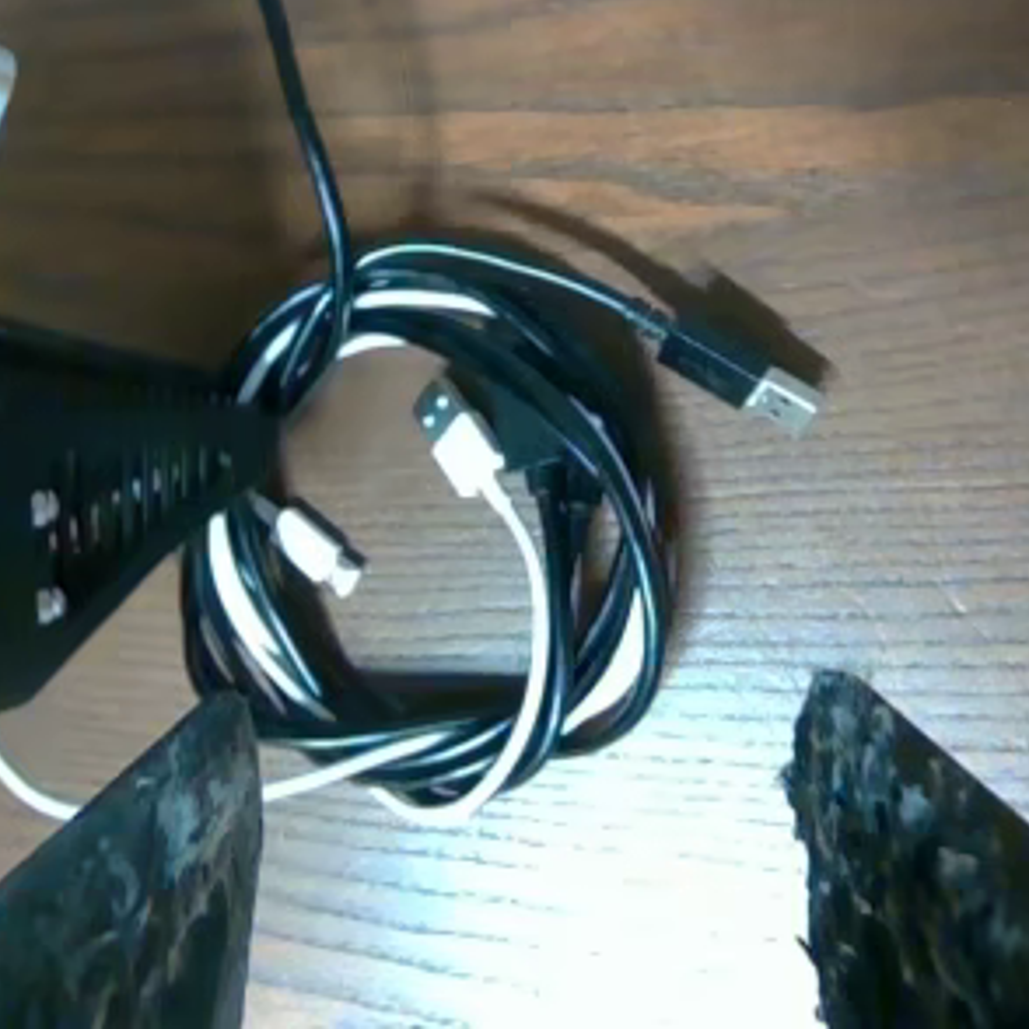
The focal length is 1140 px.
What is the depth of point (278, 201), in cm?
27.5
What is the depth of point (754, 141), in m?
0.24
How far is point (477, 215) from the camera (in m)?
0.26
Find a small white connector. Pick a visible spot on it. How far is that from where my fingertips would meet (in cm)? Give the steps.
Where the fingertips would meet: pixel (498, 811), depth ≈ 9.5 cm
Small white connector: pixel (467, 453), depth ≈ 24.8 cm
Forward = object depth - fingertip depth = 24.8 - 9.5 = 15.3 cm
Right of the fingertips ≈ -0.7 cm
Down from the fingertips ≈ -2.2 cm
Straight-line distance = sqrt(forward^2 + right^2 + down^2) = sqrt(15.3^2 + (-0.7)^2 + (-2.2)^2) = 15.5 cm
